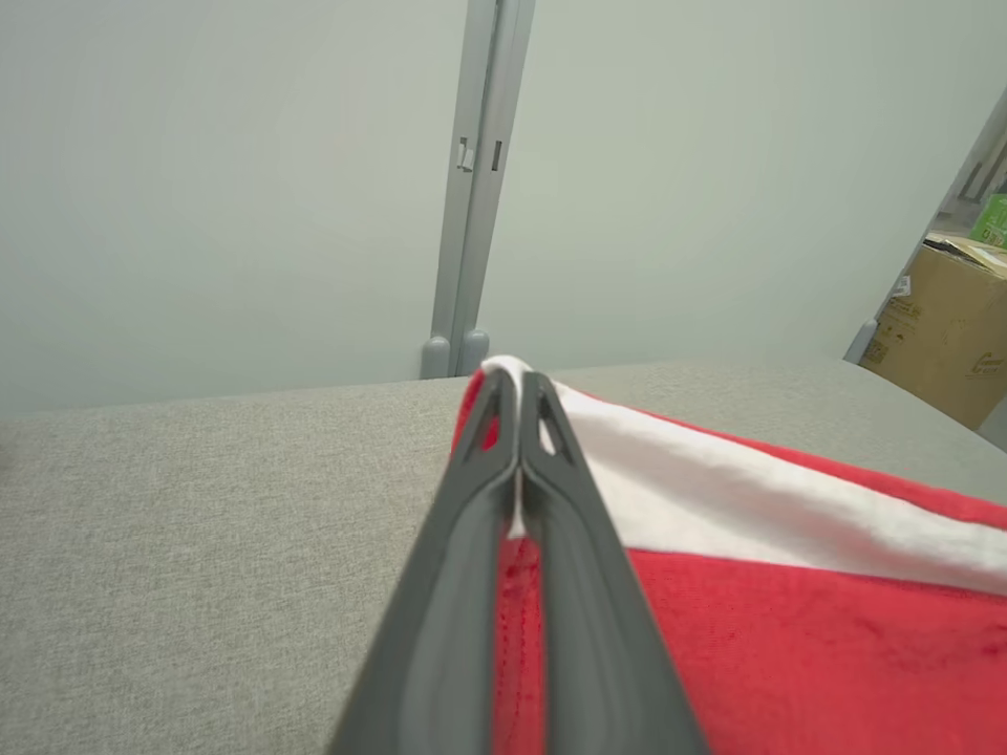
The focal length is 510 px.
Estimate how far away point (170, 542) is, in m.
0.23
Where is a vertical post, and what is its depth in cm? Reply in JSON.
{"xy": [478, 212], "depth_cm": 63.0}
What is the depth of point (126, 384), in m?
0.55
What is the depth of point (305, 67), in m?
0.47
